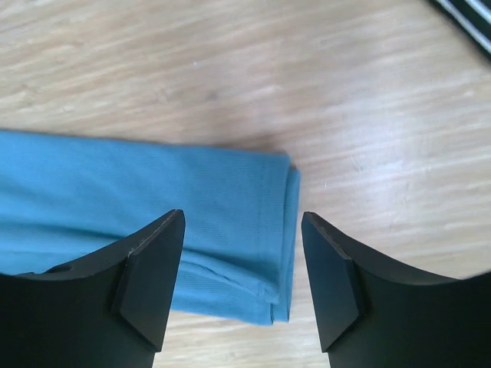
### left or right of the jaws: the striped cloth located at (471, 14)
right

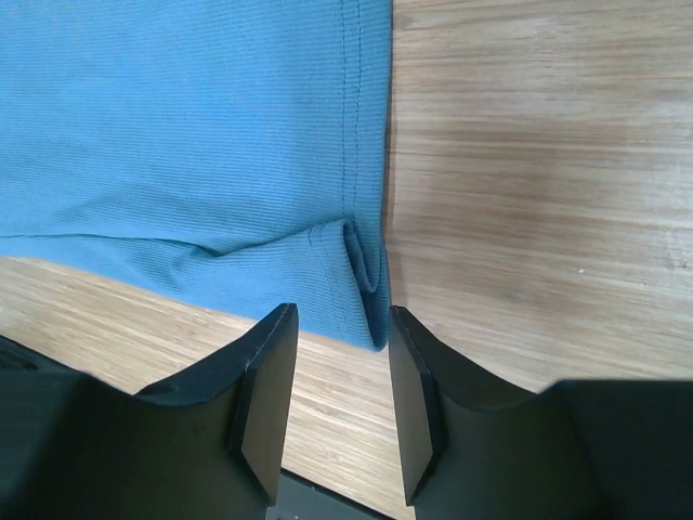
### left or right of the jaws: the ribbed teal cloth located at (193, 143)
left

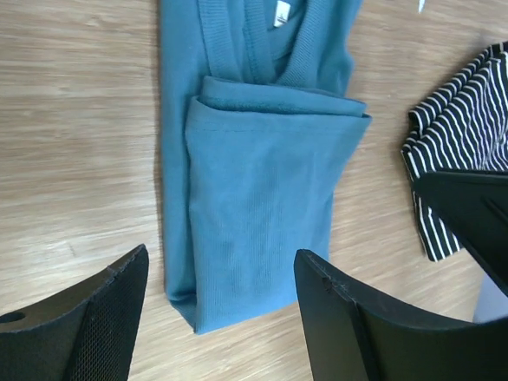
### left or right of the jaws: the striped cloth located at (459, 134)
right

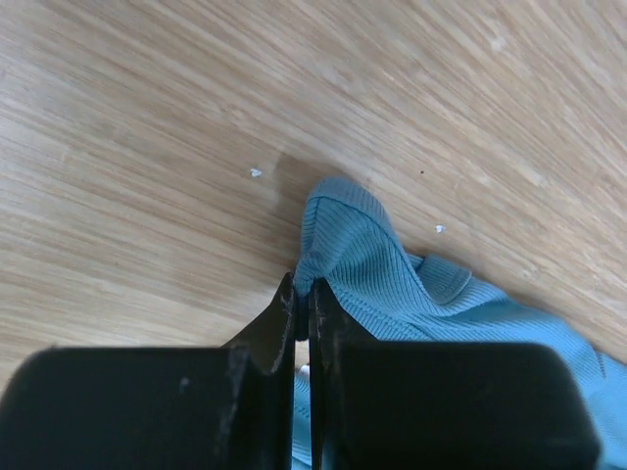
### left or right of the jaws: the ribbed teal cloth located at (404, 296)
right

